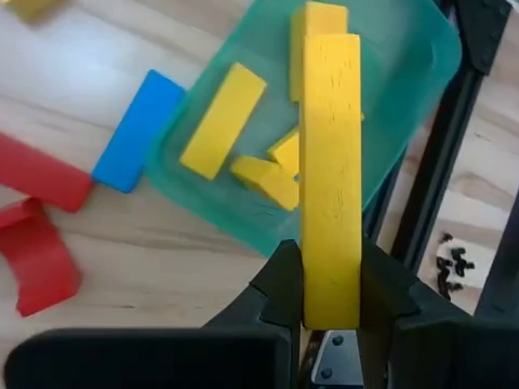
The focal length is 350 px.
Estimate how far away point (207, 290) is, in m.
0.264
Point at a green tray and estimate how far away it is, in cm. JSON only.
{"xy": [410, 39], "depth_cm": 25.9}
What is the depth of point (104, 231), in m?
0.230
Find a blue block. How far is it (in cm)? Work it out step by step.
Location: (117, 172)
Opposite edges: (110, 185), (167, 79)
Size in pixels = sqrt((167 - 110)**2 + (185 - 79)**2) = 120 px
Actual size ~ 7.3 cm
Depth = focal length * actual size / size in pixels = 350 * 7.3 / 120 = 21.3 cm
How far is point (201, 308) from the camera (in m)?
0.265
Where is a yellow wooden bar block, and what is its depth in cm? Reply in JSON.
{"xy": [321, 17], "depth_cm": 22.3}
